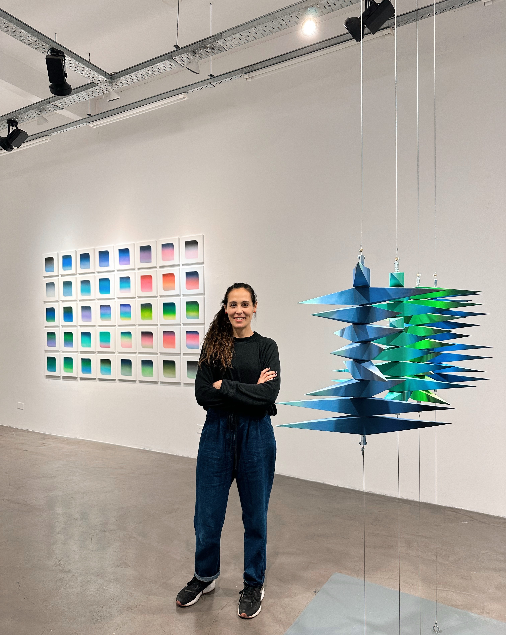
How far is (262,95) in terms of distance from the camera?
4902 millimetres

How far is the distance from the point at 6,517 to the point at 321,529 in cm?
234

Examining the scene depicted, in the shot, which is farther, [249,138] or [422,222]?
[249,138]

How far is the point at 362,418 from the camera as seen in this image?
139 centimetres

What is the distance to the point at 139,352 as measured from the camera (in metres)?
5.87

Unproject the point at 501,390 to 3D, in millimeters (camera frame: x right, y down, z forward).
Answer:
(1863, 546, 3744)

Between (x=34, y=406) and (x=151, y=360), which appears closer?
(x=151, y=360)

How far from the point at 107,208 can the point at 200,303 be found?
1.83 metres

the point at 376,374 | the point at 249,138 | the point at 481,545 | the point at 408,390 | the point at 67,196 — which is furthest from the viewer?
the point at 67,196

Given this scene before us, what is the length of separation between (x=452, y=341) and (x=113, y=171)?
431cm

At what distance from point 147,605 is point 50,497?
202 cm

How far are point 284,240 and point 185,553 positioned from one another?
2849 millimetres

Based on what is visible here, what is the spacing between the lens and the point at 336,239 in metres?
4.48

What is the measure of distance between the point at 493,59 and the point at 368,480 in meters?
3.50

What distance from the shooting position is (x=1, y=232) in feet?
23.9

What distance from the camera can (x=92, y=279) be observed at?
628 centimetres

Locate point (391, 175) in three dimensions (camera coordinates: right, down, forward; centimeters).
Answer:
(117, -120, 422)

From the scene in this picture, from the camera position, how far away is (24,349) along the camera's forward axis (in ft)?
23.2

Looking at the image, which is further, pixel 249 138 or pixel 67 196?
pixel 67 196

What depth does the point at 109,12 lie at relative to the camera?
4.58 m

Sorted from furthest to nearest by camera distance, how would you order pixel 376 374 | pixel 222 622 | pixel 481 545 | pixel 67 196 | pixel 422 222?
pixel 67 196, pixel 422 222, pixel 481 545, pixel 222 622, pixel 376 374

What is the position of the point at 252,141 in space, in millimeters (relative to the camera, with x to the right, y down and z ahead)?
(-2, -1746, 4957)

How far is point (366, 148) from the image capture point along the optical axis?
4348 mm
